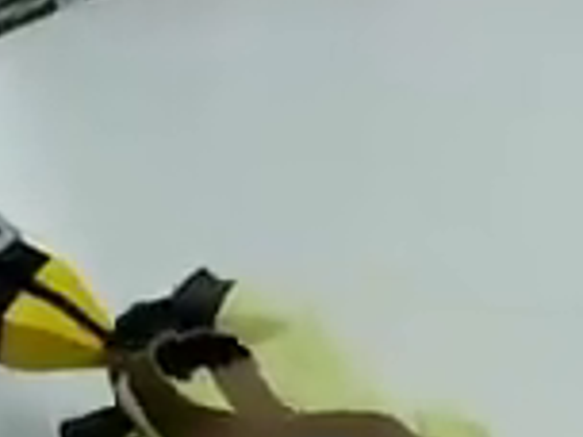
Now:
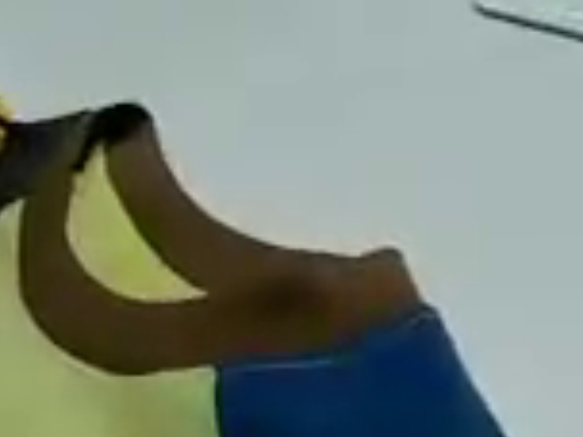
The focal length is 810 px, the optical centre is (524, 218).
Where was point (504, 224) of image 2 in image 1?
out of view
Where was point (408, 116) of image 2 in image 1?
out of view
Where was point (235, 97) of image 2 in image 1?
out of view
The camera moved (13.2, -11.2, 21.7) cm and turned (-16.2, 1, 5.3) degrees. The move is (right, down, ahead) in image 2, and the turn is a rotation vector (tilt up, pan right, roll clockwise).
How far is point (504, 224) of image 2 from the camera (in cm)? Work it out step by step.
In image 1: out of view, so can't triangulate
Depth by eye ≈ 18.5 cm
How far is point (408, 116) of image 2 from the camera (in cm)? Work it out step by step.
In image 1: out of view, so can't triangulate
Depth by eye ≈ 22.0 cm
